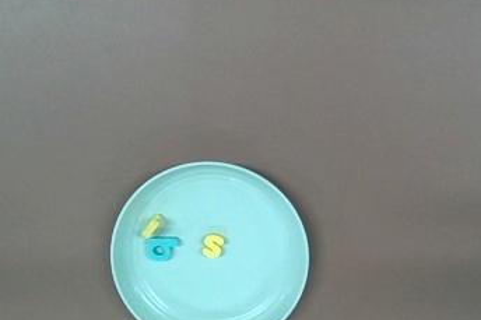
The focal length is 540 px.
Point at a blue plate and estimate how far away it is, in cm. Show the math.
Pixel: (202, 302)
Edges: (111, 256), (308, 256)
Size in the image = 308 - 111 = 197 px
Real size ≈ 19.8 cm
Distance from the camera = focal length · real size / size in the image = 540 · 19.8 / 197 = 54.3 cm
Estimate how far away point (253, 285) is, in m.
0.567
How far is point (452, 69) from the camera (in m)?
0.534
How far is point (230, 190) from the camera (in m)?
0.548
